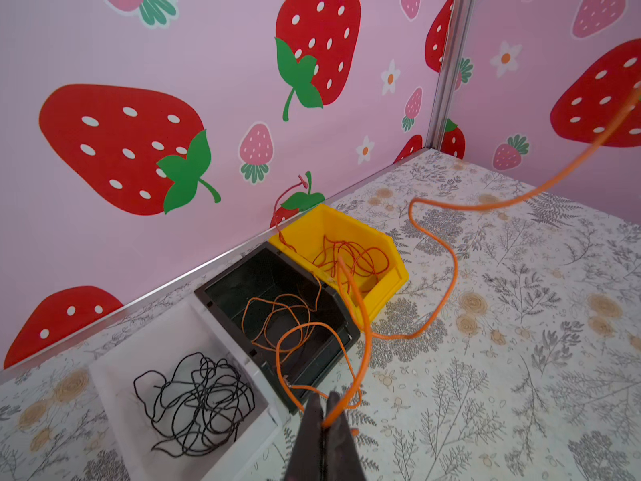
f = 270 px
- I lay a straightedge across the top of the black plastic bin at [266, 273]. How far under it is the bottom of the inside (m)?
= 0.078
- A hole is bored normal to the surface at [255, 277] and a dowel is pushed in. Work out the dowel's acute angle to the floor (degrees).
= 1
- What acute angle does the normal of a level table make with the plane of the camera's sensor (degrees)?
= 41
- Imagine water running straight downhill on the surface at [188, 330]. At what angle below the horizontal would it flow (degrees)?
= 80
